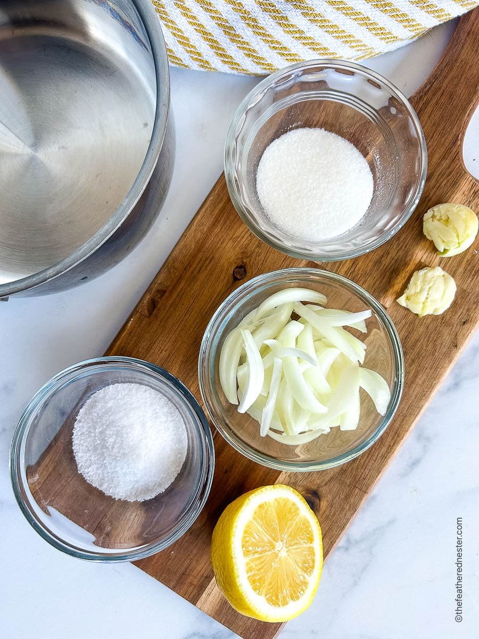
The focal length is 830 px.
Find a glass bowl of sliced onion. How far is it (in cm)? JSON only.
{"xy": [300, 370], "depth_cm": 42.1}
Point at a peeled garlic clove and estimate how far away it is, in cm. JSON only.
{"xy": [428, 292], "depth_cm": 45.0}
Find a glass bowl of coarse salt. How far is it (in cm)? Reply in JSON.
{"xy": [112, 460], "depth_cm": 45.4}
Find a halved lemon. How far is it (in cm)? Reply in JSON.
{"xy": [267, 554], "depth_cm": 44.3}
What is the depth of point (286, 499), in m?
0.445
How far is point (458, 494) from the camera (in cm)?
51.0
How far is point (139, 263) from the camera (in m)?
0.484
